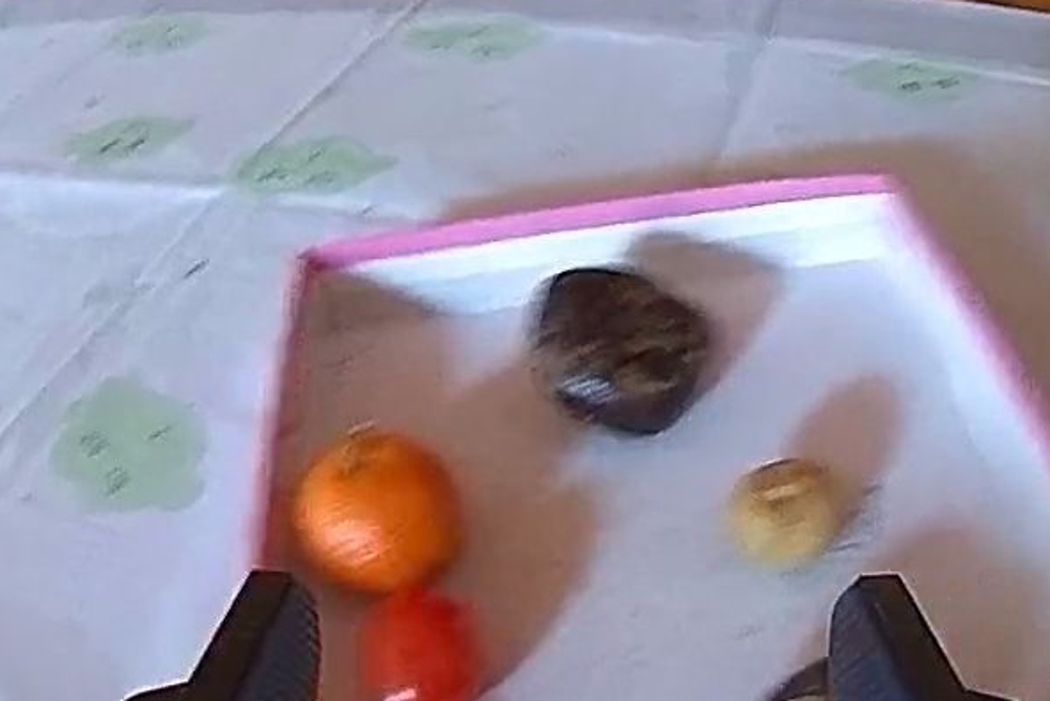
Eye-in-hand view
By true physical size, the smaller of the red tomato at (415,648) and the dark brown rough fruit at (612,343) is the red tomato.
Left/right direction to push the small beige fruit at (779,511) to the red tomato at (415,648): left.
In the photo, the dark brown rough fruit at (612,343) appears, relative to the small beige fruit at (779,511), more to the left.
